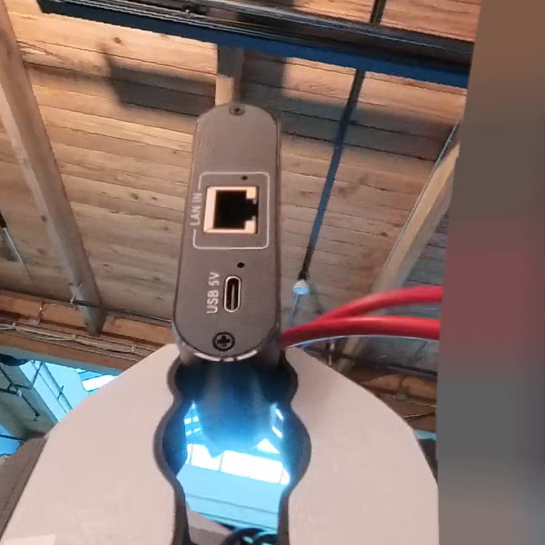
* **pixel [212, 268] / pixel [351, 198] distance (meters):** 3.4
* **distance from camera to pixel [239, 30] (meters):** 2.3
* **camera range to pixel [351, 198] (meters):** 3.4
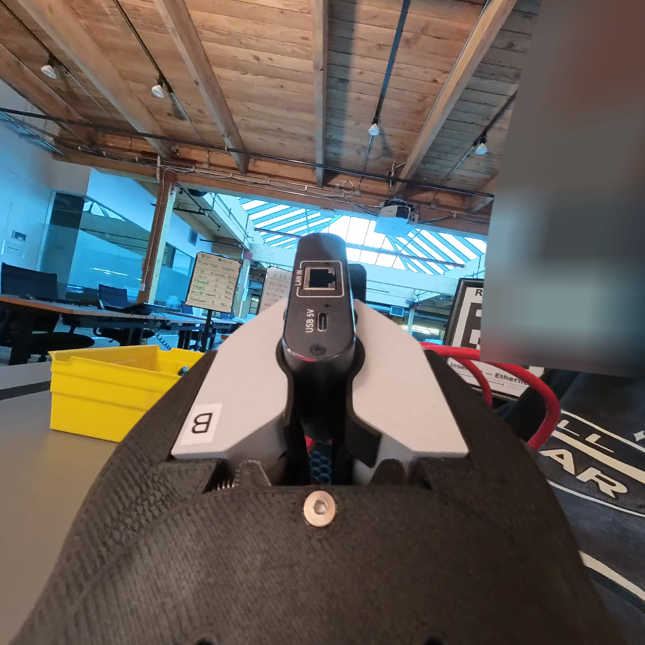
* **pixel [98, 471] / pixel [34, 14] distance (meters):** 4.2
* **distance from camera to pixel [34, 14] (meters):** 2.3
* **camera range to pixel [355, 276] (meters):** 0.3
